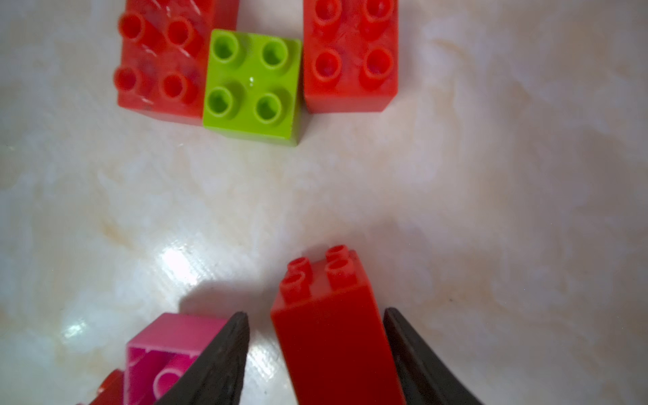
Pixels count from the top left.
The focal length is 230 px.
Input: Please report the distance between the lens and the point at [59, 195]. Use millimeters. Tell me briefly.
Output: 104 mm from the camera.
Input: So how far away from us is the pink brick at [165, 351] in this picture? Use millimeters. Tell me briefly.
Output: 88 mm from the camera.
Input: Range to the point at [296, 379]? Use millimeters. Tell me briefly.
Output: Roughly 77 mm from the viewpoint.
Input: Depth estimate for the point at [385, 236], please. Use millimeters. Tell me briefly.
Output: Somewhere near 98 mm.
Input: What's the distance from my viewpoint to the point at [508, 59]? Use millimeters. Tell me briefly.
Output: Its depth is about 92 mm.
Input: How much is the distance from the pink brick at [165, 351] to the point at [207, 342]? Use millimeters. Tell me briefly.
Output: Approximately 19 mm.
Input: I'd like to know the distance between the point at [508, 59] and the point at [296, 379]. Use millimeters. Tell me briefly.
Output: Looks like 139 mm.
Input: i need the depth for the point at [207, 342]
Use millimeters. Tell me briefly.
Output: The camera is 84 mm from the point at [207, 342].
